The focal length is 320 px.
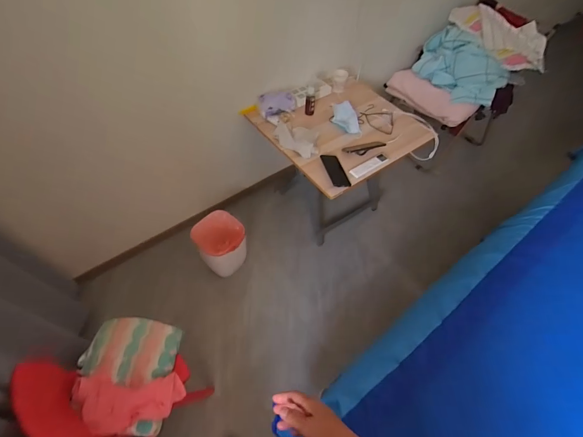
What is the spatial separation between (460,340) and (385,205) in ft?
3.531

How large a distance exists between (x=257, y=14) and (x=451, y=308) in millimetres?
1412

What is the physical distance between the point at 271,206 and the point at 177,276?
56.8 centimetres

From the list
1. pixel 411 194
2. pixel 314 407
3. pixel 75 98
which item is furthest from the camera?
pixel 411 194

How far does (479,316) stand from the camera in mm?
902

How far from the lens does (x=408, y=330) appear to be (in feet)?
3.038

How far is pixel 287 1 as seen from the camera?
140.4 cm

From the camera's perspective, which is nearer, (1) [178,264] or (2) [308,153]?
(2) [308,153]

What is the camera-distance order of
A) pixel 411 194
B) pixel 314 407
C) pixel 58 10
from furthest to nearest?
1. pixel 411 194
2. pixel 58 10
3. pixel 314 407

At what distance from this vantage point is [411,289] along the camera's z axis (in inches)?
67.32

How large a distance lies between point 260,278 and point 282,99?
32.70 inches

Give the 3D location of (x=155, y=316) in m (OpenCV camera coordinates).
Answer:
(-0.581, 0.420, 1.370)

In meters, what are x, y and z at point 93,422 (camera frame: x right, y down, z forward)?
(-0.558, 0.574, 0.900)

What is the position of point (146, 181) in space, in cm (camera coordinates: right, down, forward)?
(-68.4, -17.5, 151.3)

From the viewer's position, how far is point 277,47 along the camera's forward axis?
4.868 feet

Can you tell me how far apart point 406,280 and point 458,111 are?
3.101ft

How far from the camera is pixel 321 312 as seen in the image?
4.953 feet

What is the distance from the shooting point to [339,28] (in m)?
1.450

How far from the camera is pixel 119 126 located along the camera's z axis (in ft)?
4.500

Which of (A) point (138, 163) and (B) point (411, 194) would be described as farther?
(B) point (411, 194)

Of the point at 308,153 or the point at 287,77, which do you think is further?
the point at 287,77

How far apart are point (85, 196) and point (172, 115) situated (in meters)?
0.522

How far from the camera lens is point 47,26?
1.085m
